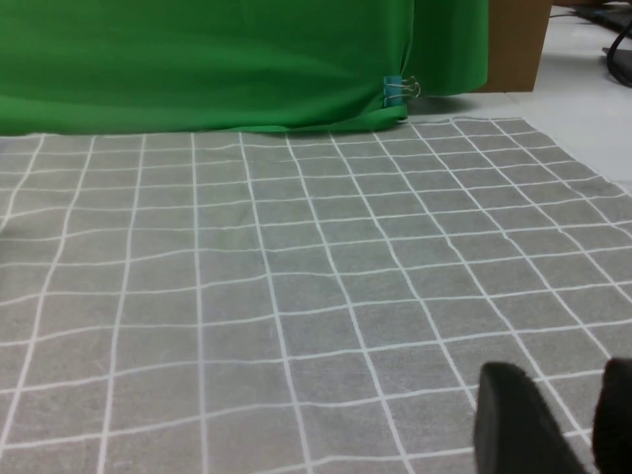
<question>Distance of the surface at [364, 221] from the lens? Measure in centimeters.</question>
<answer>~45.2 cm.</answer>
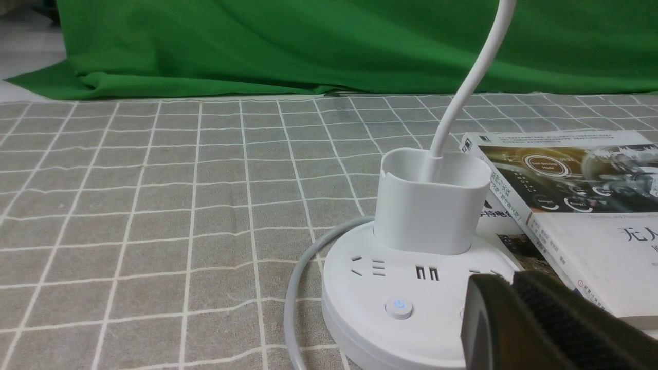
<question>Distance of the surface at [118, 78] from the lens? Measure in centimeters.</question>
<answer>~56.8 cm.</answer>
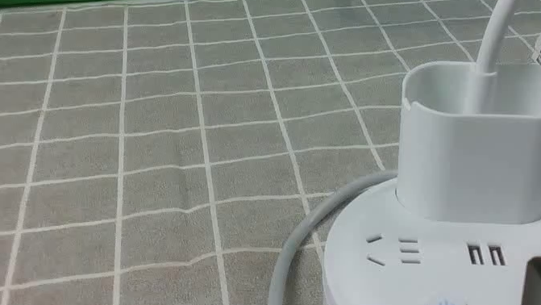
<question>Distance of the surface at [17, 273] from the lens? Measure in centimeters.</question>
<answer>~34.8 cm.</answer>
